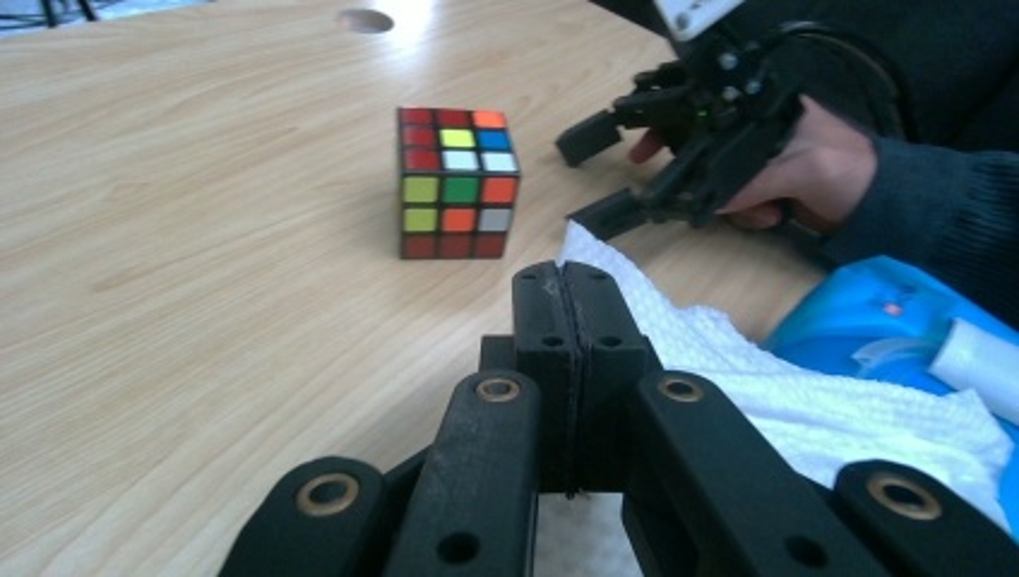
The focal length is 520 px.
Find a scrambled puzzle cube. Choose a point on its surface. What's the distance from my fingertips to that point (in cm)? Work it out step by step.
Where the fingertips would meet: at (554, 323), depth ≈ 11.4 cm
Scrambled puzzle cube: at (457, 159), depth ≈ 24.4 cm
Forward = object depth - fingertip depth = 24.4 - 11.4 = 13.0 cm
Right of the fingertips ≈ -3.4 cm
Down from the fingertips ≈ -6.8 cm
Distance = √(forward² + right² + down²) = √(13.0² + (-3.4)² + (-6.8)²) = 15.1 cm
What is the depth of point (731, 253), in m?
0.323
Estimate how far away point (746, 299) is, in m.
0.298
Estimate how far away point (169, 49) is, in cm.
37.0
